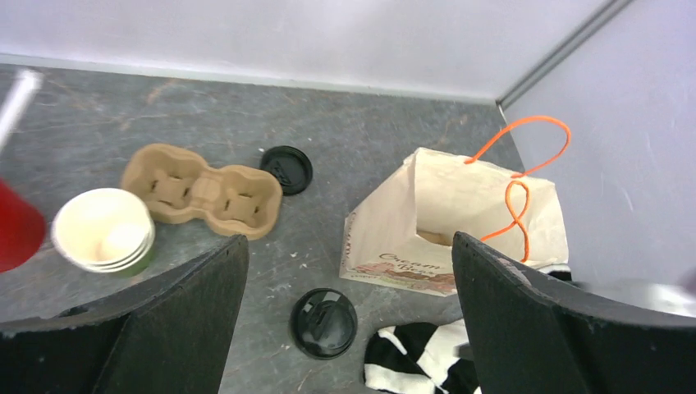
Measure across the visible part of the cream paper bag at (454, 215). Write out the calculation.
Actual size ≈ 31.7 cm
Edges: (343, 245), (555, 188)
Size in pixels = sqrt((555 - 343)^2 + (245 - 188)^2) = 220 px
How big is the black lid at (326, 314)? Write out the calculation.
Actual size ≈ 8.4 cm
Edges: (312, 357), (334, 291)
Size in pixels = sqrt((334 - 312)^2 + (357 - 291)^2) = 70 px
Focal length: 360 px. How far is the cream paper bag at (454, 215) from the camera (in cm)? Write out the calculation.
Distance from the camera = focal length * actual size / size in pixels = 360 * 31.7 / 220 = 51.9 cm
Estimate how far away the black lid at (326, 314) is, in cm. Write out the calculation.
Distance from the camera = focal length * actual size / size in pixels = 360 * 8.4 / 70 = 43.2 cm
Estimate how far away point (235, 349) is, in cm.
51.0
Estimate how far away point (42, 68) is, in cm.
57.2
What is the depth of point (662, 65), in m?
0.645
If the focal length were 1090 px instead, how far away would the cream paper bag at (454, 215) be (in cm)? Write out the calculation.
Distance from the camera = focal length * actual size / size in pixels = 1090 * 31.7 / 220 = 157.1 cm
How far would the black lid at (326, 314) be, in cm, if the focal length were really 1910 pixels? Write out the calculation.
Distance from the camera = focal length * actual size / size in pixels = 1910 * 8.4 / 70 = 229.2 cm
